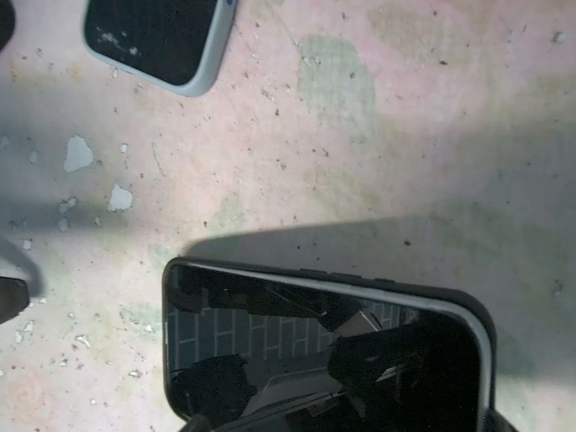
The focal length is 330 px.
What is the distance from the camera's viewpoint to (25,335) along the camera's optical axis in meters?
0.222

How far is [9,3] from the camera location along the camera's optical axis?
0.219 m

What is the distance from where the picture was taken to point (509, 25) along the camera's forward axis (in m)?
0.120

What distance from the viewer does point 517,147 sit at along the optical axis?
11.9 centimetres

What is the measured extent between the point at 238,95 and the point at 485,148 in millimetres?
113

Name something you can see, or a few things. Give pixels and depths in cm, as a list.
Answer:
- black glossy phone (320, 341): 11.8 cm

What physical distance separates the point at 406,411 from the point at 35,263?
22.1 cm

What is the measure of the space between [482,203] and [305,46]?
10.0 cm

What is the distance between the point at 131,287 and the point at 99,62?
11.2cm

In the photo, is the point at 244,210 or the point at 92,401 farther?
the point at 92,401

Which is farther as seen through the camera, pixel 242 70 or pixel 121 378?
pixel 121 378

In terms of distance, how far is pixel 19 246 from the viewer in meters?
0.222

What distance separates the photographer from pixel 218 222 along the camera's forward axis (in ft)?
0.559

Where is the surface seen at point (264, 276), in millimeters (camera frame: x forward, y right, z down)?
(135, -8, 23)

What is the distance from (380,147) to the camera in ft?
0.458

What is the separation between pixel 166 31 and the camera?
0.167m

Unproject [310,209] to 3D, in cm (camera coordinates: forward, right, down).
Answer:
(15.2, 1.1, -0.2)

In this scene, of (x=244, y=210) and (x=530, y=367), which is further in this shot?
(x=244, y=210)
